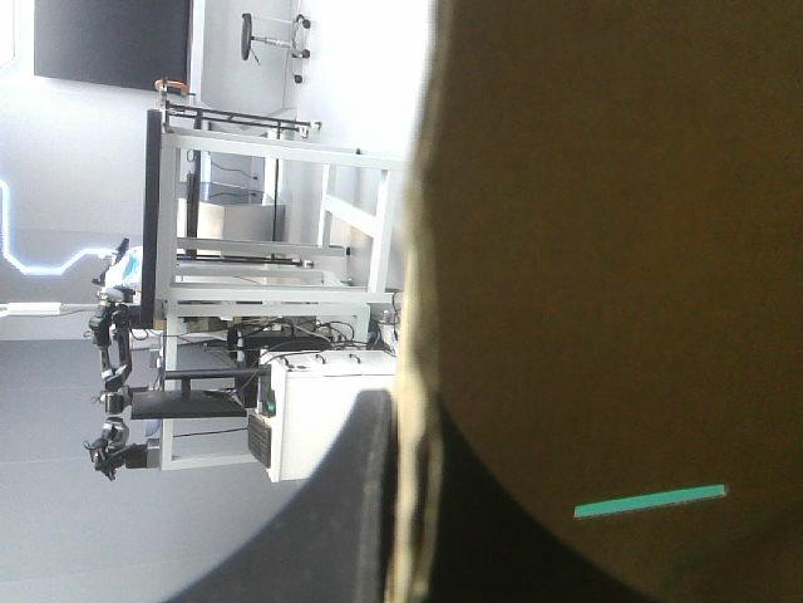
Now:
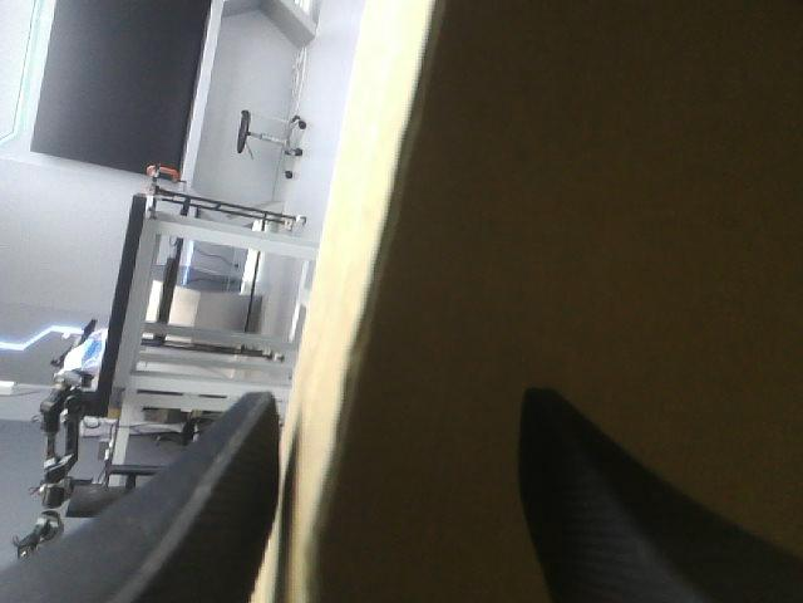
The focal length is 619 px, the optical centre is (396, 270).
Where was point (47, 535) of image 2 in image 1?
[114, 438]
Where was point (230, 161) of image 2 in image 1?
[236, 69]
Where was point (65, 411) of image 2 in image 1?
[113, 326]
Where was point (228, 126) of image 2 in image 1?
[230, 32]
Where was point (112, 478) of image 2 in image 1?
[167, 383]
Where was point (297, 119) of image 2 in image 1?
[301, 18]
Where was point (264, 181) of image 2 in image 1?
[273, 88]
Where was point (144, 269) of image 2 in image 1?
[169, 185]
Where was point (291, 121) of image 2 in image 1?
[295, 20]
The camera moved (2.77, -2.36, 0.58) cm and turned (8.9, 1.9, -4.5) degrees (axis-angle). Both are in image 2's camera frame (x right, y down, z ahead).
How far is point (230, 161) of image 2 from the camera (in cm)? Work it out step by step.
Match in image 1: (236, 69)
Lens distortion: small
With the camera's turn undone = (236, 69) rotated by (-8.9, -1.9, 4.5) degrees = (233, 157)
Disparity in y = 157 - 161 = -4 px, too small to triangulate
Depth by eye ≈ 486.7 cm
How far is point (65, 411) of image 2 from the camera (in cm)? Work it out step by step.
Match in image 1: (113, 326)
Lens distortion: small
With the camera's turn undone = (113, 326) rotated by (-8.9, -1.9, 4.5) degrees = (73, 402)
Disparity in y = 402 - 411 = -9 px, too small to triangulate
Depth by eye ≈ 267.1 cm
